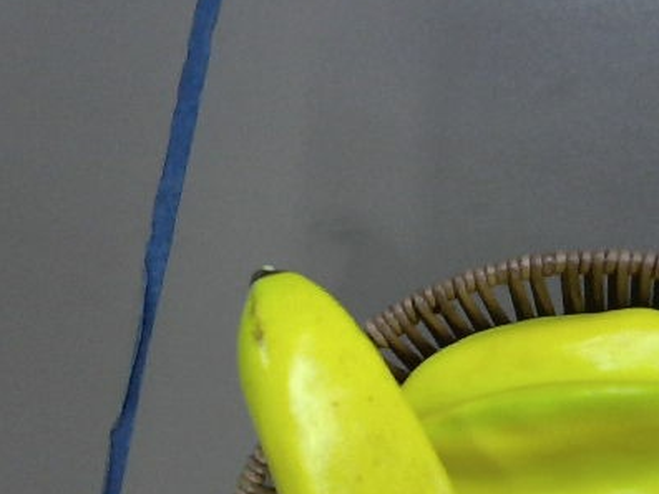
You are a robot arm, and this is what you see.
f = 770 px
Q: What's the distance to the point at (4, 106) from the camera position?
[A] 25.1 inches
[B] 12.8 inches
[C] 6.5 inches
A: B
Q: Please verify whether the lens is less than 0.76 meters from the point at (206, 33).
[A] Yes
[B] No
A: A
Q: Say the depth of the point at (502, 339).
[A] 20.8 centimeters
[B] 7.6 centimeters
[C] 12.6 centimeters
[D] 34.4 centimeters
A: A
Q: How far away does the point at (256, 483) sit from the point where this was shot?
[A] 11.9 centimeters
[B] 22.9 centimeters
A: B
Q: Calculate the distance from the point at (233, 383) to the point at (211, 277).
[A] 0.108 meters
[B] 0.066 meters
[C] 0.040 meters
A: C
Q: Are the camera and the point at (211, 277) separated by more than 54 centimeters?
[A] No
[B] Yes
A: A
